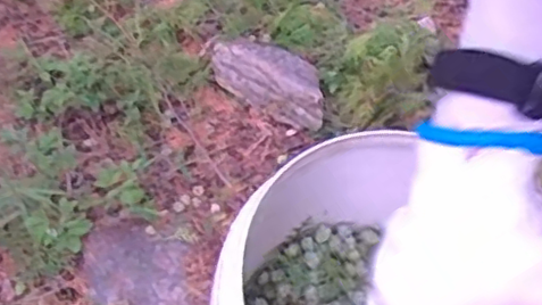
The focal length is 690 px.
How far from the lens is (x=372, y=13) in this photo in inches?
49.26

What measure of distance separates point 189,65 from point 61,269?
0.370 meters

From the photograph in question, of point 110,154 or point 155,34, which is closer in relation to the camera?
point 110,154

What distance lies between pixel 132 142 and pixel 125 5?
263mm

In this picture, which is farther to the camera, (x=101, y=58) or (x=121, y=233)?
(x=101, y=58)

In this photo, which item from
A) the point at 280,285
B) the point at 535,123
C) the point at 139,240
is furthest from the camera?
the point at 139,240

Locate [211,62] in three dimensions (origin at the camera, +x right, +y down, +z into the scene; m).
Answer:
(-0.091, -0.138, 1.048)

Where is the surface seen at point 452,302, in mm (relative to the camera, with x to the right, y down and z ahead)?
(87, 72, 335)

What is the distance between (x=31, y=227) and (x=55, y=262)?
0.263ft

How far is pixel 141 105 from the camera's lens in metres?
0.970

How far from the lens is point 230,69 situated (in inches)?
40.83

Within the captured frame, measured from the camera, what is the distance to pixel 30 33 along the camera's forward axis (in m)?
1.040

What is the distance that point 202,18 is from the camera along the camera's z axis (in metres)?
1.100

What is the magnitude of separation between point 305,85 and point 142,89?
235 millimetres

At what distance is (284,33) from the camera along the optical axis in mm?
1137

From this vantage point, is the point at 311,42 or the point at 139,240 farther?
the point at 311,42

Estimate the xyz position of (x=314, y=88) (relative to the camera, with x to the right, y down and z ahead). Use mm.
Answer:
(63, -94, 1006)

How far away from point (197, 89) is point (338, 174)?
1.551 feet

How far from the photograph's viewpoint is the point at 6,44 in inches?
39.94

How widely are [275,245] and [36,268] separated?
0.337m

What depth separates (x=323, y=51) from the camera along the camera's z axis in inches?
44.41

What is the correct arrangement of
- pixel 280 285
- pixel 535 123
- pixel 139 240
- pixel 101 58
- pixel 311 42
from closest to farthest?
pixel 535 123
pixel 280 285
pixel 139 240
pixel 101 58
pixel 311 42

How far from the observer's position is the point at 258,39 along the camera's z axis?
3.650 ft
